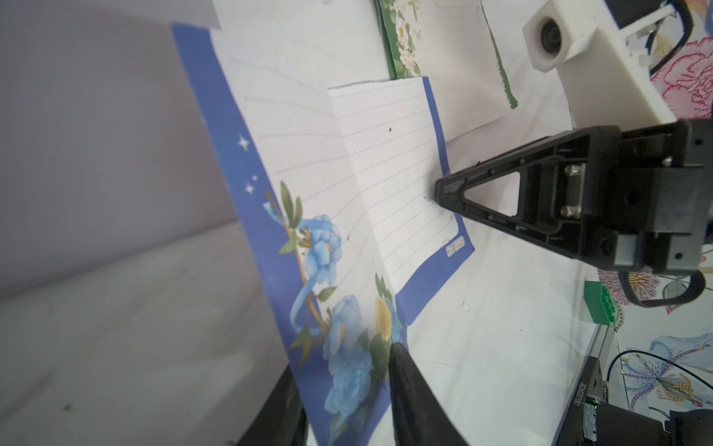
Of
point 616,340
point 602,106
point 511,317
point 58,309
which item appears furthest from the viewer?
point 616,340

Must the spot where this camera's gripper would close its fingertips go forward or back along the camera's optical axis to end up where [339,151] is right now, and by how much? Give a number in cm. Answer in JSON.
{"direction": "forward", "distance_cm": 1.9}

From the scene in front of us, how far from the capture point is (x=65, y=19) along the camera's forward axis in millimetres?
69

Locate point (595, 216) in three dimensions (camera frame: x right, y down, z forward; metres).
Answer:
(0.123, 0.000, 0.126)

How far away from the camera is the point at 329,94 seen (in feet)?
0.397

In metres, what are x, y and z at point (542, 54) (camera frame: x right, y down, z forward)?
(0.108, -0.087, 0.142)

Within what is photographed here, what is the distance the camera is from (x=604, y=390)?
1.186 ft

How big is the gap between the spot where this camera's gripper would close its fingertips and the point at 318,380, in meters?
0.030

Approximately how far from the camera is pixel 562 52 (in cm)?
12.9

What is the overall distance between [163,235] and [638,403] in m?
0.828

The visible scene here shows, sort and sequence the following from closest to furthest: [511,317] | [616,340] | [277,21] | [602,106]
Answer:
1. [277,21]
2. [602,106]
3. [511,317]
4. [616,340]

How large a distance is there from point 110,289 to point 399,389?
89mm

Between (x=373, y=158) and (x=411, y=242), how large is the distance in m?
0.053

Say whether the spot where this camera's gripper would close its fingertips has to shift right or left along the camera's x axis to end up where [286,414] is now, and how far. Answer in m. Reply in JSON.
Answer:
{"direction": "left", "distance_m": 0.017}

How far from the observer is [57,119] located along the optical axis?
0.218 ft

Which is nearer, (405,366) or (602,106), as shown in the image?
(405,366)

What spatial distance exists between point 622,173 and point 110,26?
0.209 metres

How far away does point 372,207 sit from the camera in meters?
0.132

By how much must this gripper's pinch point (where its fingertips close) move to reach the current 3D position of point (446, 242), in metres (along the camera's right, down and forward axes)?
(0.065, -0.034, 0.078)

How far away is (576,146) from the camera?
0.423ft

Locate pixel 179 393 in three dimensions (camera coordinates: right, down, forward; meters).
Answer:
(-0.055, 0.052, 0.079)

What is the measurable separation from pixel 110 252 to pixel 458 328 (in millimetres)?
186

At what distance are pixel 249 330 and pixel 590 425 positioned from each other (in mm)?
407

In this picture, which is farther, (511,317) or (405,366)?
(511,317)

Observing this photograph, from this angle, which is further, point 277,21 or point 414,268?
point 414,268

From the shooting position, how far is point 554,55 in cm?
13.7

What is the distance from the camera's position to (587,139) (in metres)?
0.124
